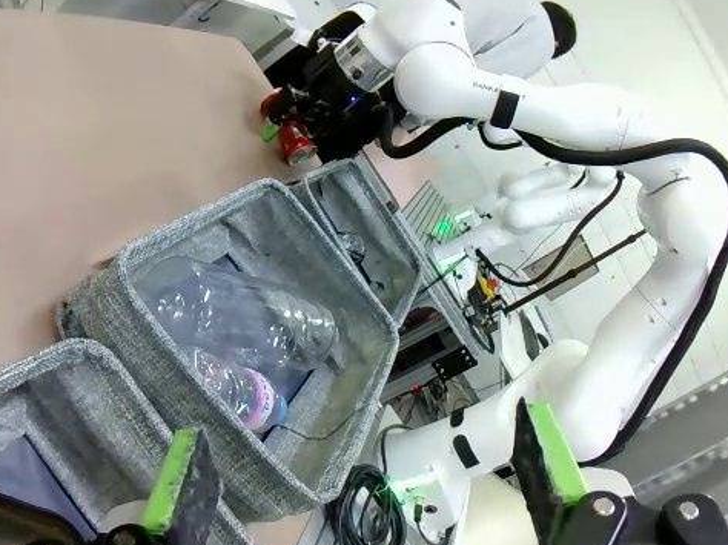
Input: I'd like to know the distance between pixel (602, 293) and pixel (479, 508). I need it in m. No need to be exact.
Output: 2.47 meters.
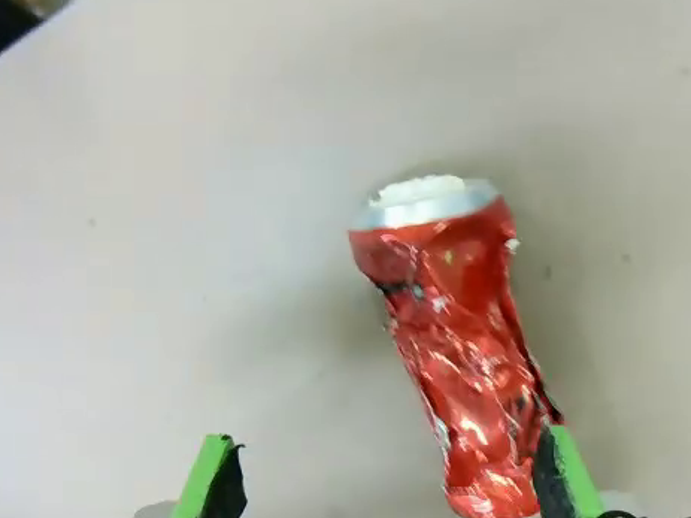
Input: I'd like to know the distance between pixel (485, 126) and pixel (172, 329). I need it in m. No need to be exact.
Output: 0.16 meters.
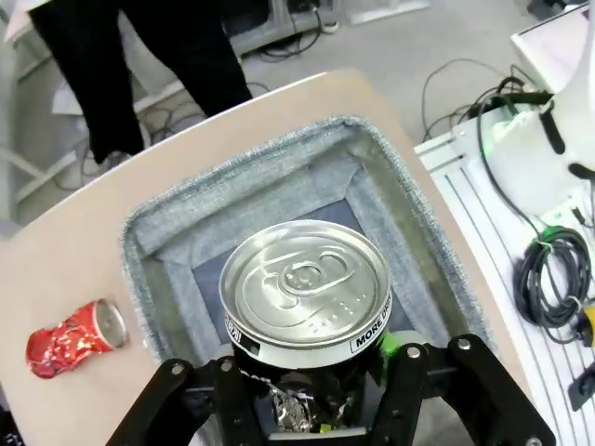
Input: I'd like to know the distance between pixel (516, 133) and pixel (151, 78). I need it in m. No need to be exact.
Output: 1.28 meters.
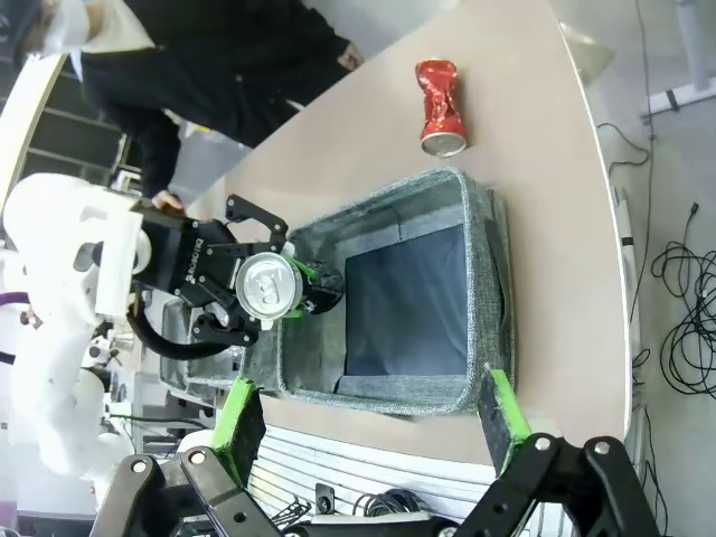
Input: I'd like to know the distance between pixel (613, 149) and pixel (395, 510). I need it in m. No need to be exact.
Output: 1.20 meters.
